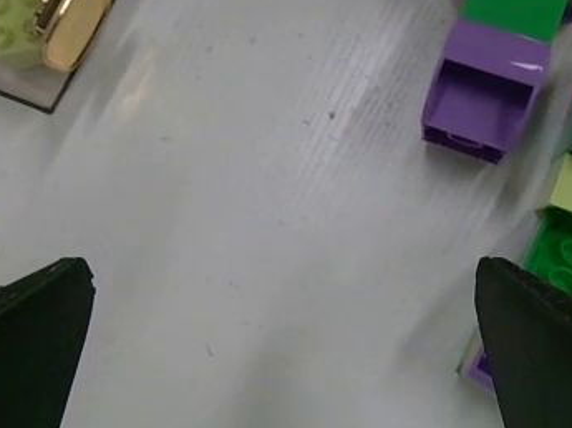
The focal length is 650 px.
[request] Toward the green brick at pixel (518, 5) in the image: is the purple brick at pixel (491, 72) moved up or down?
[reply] Up
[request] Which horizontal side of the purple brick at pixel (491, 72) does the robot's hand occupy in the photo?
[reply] Left
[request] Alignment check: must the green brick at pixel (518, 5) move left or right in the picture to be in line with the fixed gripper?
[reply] Left
